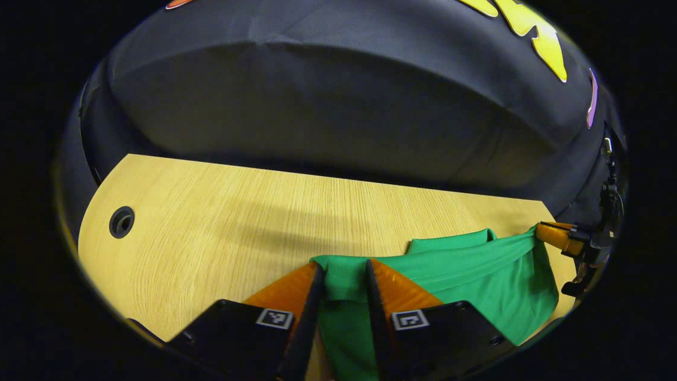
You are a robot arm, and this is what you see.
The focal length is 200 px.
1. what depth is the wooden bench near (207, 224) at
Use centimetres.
16 centimetres
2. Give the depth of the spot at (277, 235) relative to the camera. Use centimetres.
17 centimetres
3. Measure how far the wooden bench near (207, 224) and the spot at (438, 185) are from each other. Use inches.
13 inches
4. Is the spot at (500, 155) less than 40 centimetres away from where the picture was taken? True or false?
True
